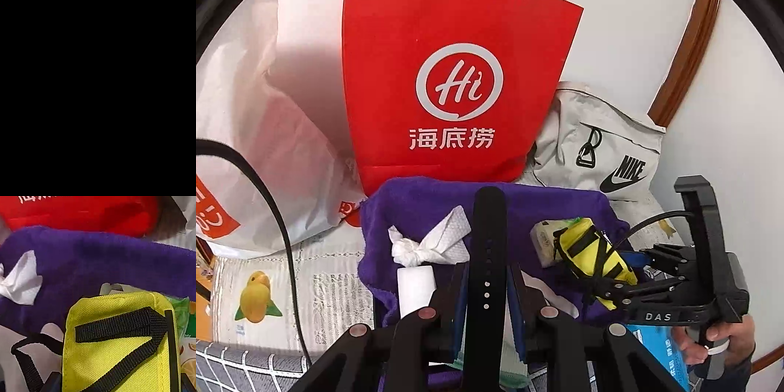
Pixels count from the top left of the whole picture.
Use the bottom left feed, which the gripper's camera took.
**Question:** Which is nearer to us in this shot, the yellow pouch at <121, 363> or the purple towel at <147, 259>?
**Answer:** The yellow pouch.

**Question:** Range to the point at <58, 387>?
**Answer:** 9.7 centimetres.

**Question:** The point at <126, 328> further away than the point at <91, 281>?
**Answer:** No.

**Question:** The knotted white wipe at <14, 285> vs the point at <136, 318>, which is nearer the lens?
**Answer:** The point at <136, 318>.

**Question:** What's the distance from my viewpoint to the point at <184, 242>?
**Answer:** 23.1 centimetres.

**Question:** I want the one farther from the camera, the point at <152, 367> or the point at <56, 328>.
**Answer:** The point at <56, 328>.

